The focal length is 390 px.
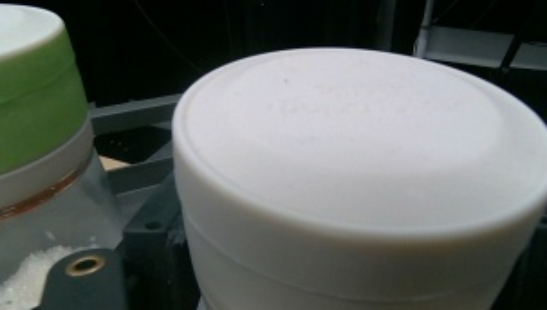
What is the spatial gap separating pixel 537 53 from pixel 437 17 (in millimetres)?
507

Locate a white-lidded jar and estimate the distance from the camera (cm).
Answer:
[365, 202], 4.4 cm

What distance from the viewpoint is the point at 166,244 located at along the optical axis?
0.226 ft

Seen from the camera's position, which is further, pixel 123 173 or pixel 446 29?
pixel 446 29

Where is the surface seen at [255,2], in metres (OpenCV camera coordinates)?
(-0.058, -0.510, 1.316)

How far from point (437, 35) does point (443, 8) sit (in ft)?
0.505

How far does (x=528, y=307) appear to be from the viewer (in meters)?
0.069

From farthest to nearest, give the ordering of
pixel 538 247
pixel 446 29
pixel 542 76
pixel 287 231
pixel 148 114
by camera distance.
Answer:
pixel 446 29 > pixel 542 76 > pixel 148 114 > pixel 538 247 > pixel 287 231

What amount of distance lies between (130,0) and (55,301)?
138.4 centimetres

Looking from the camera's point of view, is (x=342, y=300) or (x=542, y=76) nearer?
(x=342, y=300)

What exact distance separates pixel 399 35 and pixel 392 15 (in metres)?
0.126

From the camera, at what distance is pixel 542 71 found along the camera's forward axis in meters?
1.239

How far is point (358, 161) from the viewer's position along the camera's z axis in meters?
0.050

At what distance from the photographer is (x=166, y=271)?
70 mm

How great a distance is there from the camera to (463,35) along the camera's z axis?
65.23 inches

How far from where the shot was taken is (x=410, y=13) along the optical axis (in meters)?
1.791

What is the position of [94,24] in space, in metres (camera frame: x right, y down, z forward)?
(-0.551, -0.406, 1.243)

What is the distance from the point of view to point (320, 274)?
46 mm
